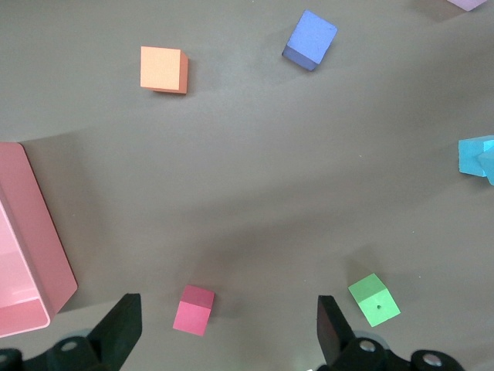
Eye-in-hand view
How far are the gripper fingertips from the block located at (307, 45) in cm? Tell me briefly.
I'd put it at 41.7 cm.

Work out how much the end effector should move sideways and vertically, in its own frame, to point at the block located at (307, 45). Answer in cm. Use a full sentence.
It's 9.9 cm right and 25.4 cm up in the gripper's frame.

